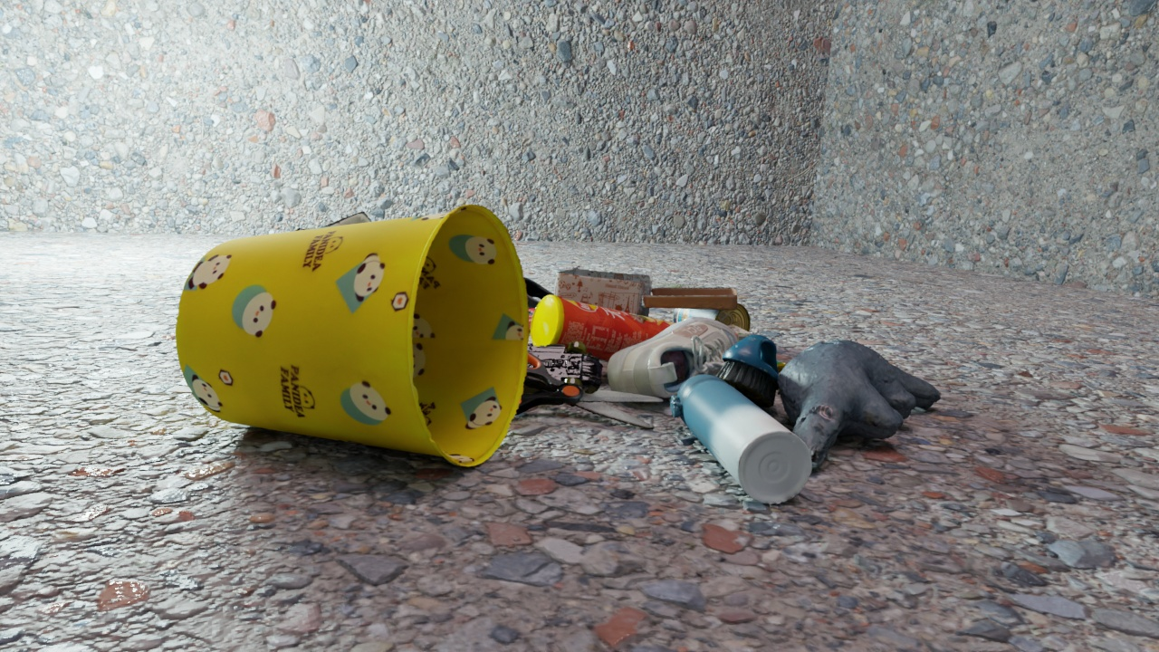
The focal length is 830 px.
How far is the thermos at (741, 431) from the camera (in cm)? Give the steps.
Edge pixels: (677, 391), (802, 488)
Actual span across the view ~ 14.9 cm
Apparent span = sqrt((802 - 677)**2 + (488 - 391)**2) = 158 px
Depth = focal length * actual span / apparent span = 830 * 14.9 / 158 = 78.3 cm
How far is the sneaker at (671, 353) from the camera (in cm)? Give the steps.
Edge pixels: (610, 388), (733, 328)
Actual span across the view ~ 16.8 cm
Apparent span = sqrt((733 - 610)**2 + (388 - 328)**2) = 137 px
Depth = focal length * actual span / apparent span = 830 * 16.8 / 137 = 101.8 cm
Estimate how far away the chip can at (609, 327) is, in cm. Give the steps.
Edge pixels: (533, 308), (658, 333)
Actual span across the view ~ 16.5 cm
Apparent span = sqrt((658 - 533)**2 + (333 - 308)**2) = 127 px
Depth = focal length * actual span / apparent span = 830 * 16.5 / 127 = 107.8 cm
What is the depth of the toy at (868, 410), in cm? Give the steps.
Edge pixels: (794, 432), (922, 379)
Actual span across the view ~ 15.2 cm
Apparent span = sqrt((922 - 794)**2 + (432 - 379)**2) = 139 px
Depth = focal length * actual span / apparent span = 830 * 15.2 / 139 = 90.8 cm
